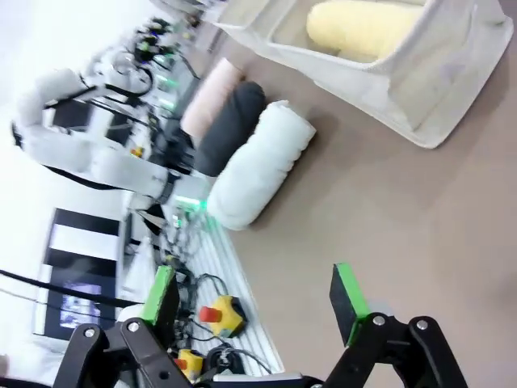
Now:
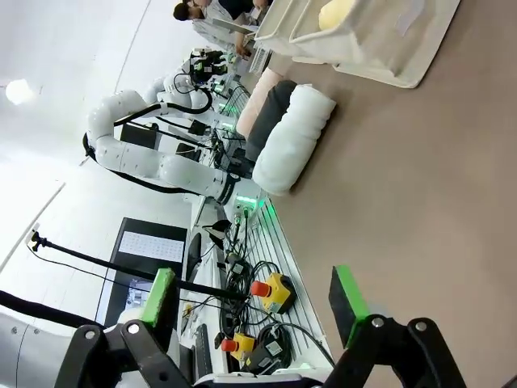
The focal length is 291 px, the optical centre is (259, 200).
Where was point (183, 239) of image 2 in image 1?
[116, 233]
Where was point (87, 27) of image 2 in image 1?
out of view
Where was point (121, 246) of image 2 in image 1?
[52, 241]
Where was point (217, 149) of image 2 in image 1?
[153, 126]
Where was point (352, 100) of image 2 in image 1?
[338, 132]
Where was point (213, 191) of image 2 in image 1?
[151, 190]
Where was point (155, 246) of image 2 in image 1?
[87, 242]
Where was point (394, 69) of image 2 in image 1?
[415, 124]
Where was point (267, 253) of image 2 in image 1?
[212, 264]
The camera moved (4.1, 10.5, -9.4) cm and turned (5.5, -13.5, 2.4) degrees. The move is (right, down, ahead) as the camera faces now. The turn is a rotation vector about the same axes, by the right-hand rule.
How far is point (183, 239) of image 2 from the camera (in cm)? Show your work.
Same point in image 1: (116, 233)
Lens distortion: too large to triangulate
Depth: about 146.7 cm
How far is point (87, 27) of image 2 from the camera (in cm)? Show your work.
Same point in image 1: out of view, so can't triangulate
Depth: about 339.3 cm
